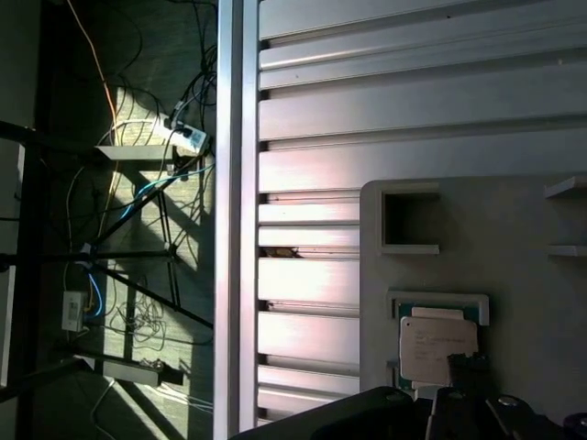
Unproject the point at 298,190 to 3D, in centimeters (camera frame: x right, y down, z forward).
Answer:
(0.3, -2.4, 25.2)

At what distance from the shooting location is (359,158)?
246mm

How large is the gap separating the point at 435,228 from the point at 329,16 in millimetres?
166

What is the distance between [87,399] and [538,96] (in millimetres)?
1434

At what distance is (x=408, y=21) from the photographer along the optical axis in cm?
24.4

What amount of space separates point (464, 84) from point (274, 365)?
227 mm

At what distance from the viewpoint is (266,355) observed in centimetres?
25.1

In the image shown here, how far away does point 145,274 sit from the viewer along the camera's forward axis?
1.12 m

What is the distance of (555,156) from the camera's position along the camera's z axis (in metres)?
0.23

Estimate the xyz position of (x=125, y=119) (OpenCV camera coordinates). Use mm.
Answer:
(-544, -341, 1164)

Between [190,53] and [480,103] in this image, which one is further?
[190,53]

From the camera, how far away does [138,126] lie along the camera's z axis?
116.0cm

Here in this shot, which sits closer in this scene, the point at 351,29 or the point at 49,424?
the point at 351,29

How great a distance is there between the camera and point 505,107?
9.21 inches

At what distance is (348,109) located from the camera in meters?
0.25

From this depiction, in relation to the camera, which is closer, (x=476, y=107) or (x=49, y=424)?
(x=476, y=107)

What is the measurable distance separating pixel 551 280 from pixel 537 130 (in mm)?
98
